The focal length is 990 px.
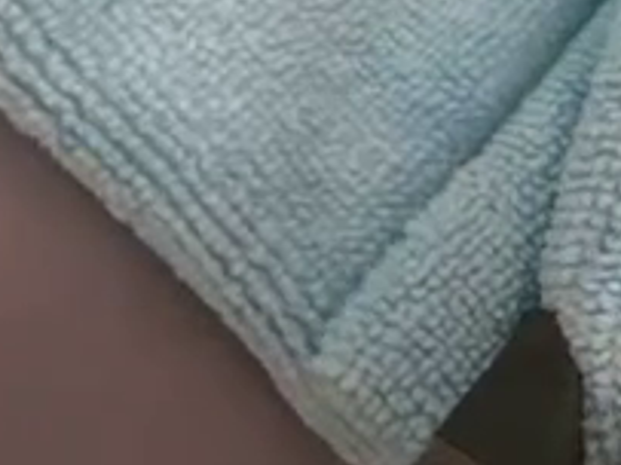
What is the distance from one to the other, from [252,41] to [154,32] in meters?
0.01

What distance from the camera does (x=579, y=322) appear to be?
0.10 metres

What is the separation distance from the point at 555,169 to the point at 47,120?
5.4cm

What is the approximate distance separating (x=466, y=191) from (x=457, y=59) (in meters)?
0.02

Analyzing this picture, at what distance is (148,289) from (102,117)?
0.02 m

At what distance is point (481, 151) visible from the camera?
0.12m

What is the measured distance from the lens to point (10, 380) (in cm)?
10.9

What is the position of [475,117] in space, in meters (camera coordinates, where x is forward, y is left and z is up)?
(0.121, -0.021, 0.014)

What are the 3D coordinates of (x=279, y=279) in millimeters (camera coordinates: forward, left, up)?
(111, 3, -5)

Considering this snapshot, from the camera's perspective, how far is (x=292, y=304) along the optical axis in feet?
0.37

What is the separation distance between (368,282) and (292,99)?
0.02 metres

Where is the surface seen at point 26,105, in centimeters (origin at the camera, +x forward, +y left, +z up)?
(10.5, 2.7, 1.3)

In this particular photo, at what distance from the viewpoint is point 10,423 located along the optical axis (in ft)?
0.36

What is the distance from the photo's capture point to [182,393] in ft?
0.37

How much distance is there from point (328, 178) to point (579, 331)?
0.113ft

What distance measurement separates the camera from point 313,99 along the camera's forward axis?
0.12 metres

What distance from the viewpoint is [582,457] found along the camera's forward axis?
0.07 metres

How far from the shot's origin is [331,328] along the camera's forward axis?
0.365 feet
